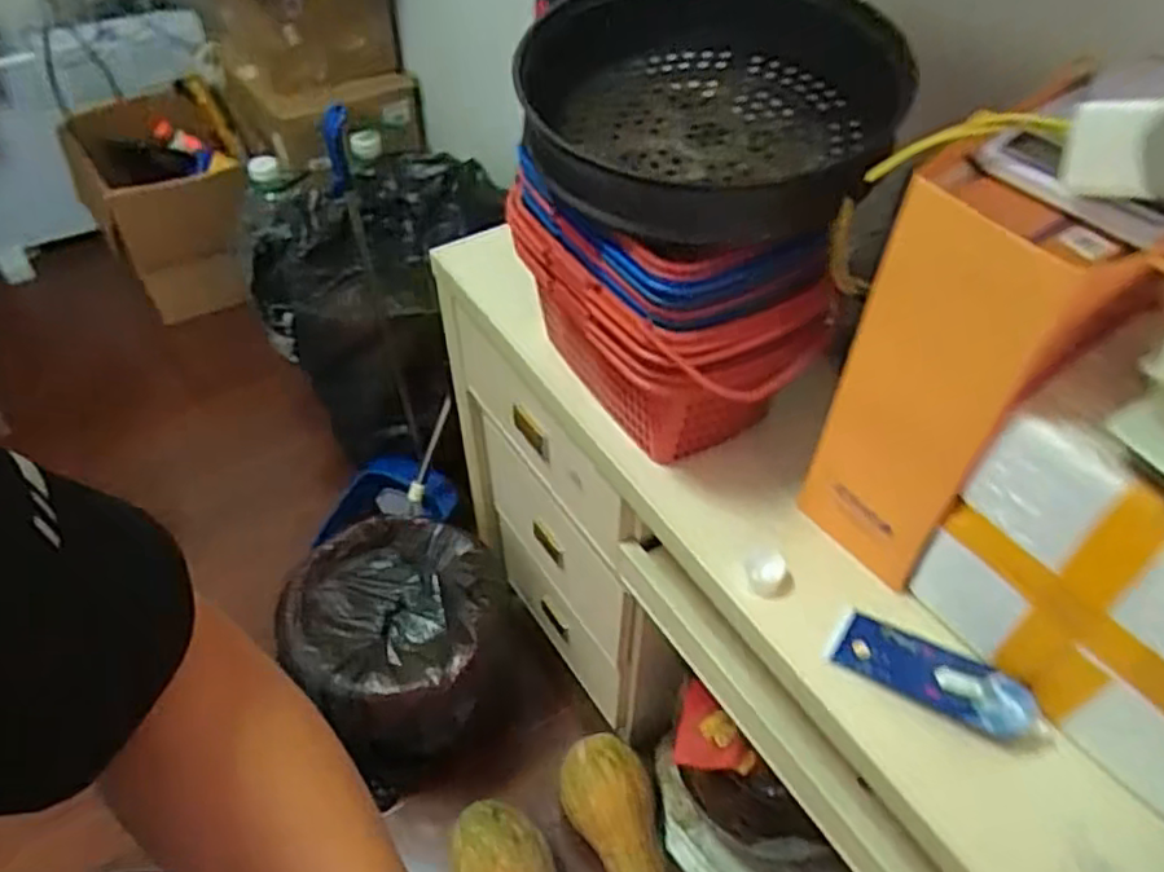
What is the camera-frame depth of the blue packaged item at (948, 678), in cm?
68.2
